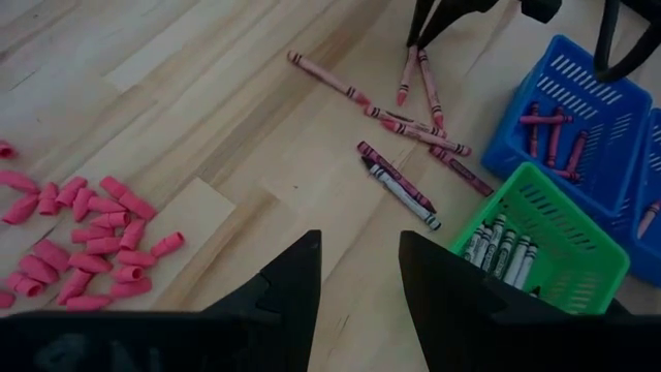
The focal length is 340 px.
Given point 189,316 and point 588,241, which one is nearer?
point 189,316

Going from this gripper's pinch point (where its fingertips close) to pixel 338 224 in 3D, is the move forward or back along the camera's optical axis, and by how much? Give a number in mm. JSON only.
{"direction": "forward", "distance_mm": 172}

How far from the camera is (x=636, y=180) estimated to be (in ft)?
0.948

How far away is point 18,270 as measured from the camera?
227 millimetres

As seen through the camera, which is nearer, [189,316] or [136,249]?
[189,316]

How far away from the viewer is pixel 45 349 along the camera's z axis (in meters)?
0.034

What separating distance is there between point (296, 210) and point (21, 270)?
19.4cm

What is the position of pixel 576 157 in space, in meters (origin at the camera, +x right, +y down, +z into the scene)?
(0.250, -0.033, 0.340)

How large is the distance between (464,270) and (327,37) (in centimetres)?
31.7

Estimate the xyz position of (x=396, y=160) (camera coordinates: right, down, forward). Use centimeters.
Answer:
(5.9, -2.7, 31.1)

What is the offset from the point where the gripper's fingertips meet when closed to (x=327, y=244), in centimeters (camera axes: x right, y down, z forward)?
(-1.4, 2.6, 16.6)

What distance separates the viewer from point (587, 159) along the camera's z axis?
13.23 inches

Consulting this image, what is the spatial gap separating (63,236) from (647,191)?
0.543m

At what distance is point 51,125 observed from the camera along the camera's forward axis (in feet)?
0.859

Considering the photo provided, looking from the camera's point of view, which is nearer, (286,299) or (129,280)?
(286,299)

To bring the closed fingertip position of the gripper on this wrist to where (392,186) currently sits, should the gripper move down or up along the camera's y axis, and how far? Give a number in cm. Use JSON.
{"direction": "up", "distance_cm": 2.2}

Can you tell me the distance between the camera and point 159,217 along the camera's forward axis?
0.841 feet

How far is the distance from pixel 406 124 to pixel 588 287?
201 mm

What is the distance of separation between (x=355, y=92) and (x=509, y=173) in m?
0.161

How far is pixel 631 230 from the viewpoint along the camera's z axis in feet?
0.878

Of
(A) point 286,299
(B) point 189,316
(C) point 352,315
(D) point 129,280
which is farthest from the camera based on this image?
(C) point 352,315

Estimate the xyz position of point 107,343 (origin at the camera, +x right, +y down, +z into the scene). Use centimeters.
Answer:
(-2.3, 1.6, 3.4)

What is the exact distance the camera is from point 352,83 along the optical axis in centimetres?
32.9

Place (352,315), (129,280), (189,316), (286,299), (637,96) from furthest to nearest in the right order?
(637,96)
(352,315)
(129,280)
(286,299)
(189,316)

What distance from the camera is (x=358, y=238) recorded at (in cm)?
28.2

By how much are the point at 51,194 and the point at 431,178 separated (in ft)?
1.001

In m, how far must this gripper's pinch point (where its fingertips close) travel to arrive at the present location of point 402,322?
0.186
